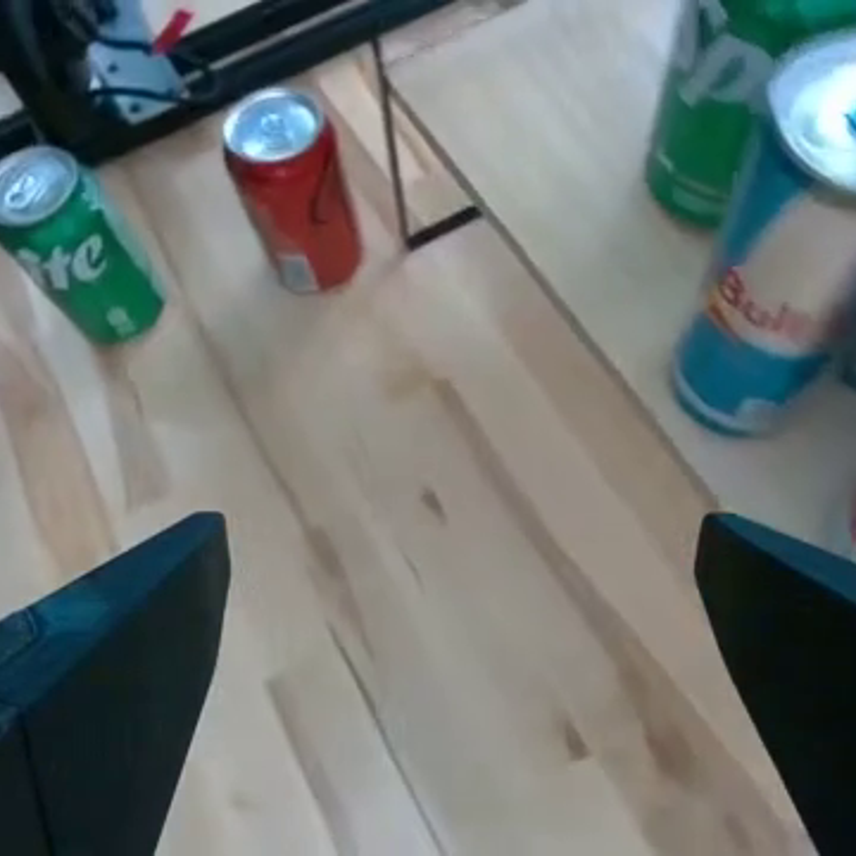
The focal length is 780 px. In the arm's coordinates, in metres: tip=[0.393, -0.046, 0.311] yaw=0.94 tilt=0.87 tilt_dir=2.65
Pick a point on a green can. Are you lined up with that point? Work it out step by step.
Green can: pixel (58, 224)
Going straight down, the gripper lands at: (533, 760)
Error right in the picture ≈ -0.233 m
Error up in the picture ≈ 0.256 m
Picture right, in the arm's axes = (cos(yaw), sin(yaw)) = (cos(0.94), sin(0.94)) = (0.590, 0.808)
Picture up, in the arm's axes = (-sin(yaw), cos(yaw)) = (-0.808, 0.590)
Move = error right × picture right + error up × picture up = -0.233 × (0.590, 0.808) + 0.256 × (-0.808, 0.590) = (-0.344, -0.037) m
New position = tip + move = (0.393, -0.046) + (-0.344, -0.037) = (0.049, -0.083) m
Distance to move = √((-0.344)² + (-0.037)²) = 0.346 m
Lined up (within 0.02 m)? 0.346 ≥ 0.02, so no
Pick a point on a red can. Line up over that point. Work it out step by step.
Red can: pixel (279, 131)
Going straight down, the gripper lands at: (533, 760)
Error right in the picture ≈ -0.112 m
Error up in the picture ≈ 0.302 m
Picture right, in the arm's axes = (cos(yaw), sin(yaw)) = (cos(0.94), sin(0.94)) = (0.590, 0.808)
Picture up, in the arm's axes = (-sin(yaw), cos(yaw)) = (-0.808, 0.590)
Move = error right × picture right + error up × picture up = -0.112 × (0.590, 0.808) + 0.302 × (-0.808, 0.590) = (-0.310, 0.088) m
New position = tip + move = (0.393, -0.046) + (-0.310, 0.088) = (0.083, 0.042) m
Distance to move = √((-0.310)² + 0.088²) = 0.322 m
Lined up before moving (within 0.02 m)? 0.322 ≥ 0.02, so no
